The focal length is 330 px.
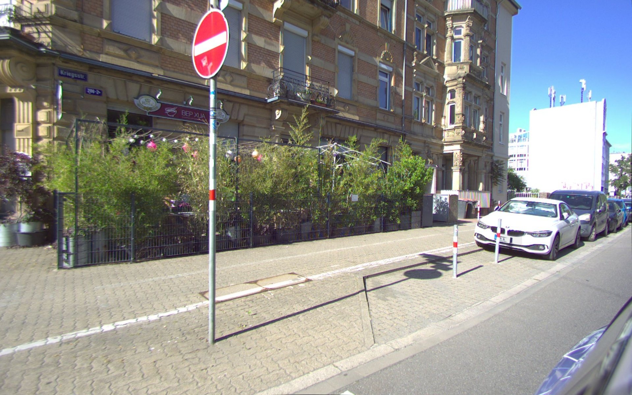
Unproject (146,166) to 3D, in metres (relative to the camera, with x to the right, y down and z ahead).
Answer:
(-4.66, -0.75, 9.24)

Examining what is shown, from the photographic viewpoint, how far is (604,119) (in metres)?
71.0

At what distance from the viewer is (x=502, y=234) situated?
7354 millimetres

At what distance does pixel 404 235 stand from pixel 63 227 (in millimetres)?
8560

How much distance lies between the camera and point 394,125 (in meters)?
16.4

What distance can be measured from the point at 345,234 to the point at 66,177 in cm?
701

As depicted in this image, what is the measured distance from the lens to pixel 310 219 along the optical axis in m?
9.09

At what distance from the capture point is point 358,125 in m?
14.8

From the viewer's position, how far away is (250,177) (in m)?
7.93

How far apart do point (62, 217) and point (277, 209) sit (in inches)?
171

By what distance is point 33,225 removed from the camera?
7.33 meters

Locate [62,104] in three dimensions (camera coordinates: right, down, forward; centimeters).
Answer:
(-608, -210, 795)

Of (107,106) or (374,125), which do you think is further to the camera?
(374,125)

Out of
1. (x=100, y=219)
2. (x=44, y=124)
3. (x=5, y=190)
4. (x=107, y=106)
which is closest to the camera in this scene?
(x=100, y=219)

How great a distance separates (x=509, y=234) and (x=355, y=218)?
13.7 ft

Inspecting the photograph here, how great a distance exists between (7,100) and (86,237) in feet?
19.3

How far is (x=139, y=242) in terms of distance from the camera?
6.41 m

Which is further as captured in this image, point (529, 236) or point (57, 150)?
point (529, 236)

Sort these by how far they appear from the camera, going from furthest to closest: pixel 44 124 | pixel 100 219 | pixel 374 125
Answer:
pixel 374 125 > pixel 44 124 > pixel 100 219

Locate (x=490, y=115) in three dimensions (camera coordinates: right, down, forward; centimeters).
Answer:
(1306, -550, 2383)

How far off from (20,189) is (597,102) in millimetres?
95200

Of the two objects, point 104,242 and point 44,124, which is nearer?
point 104,242

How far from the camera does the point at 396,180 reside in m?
11.7
